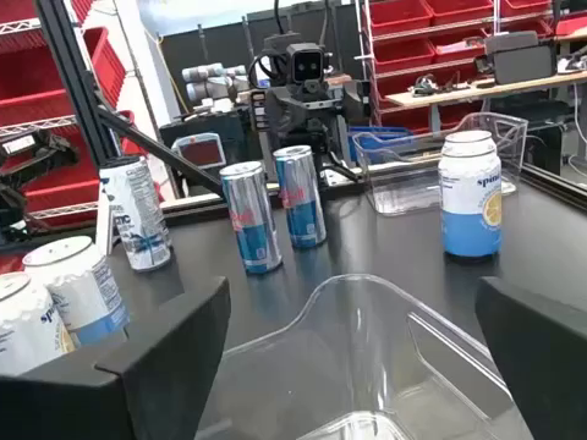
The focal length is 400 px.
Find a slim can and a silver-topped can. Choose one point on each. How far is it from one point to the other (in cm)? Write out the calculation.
Slim can: at (295, 165), depth: about 52.9 cm
Silver-topped can: at (126, 177), depth: about 55.7 cm
Difference in the image plane: about 24.0 cm
Depth difference = 55.7 - 52.9 = 2.8 cm
Straight-line distance = sqrt(difference in the image plane^2 + depth difference^2) = sqrt(24.0^2 + 2.8^2) = 24.2 cm
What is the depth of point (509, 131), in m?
0.582
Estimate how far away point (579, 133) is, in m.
2.564
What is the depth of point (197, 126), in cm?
314.2
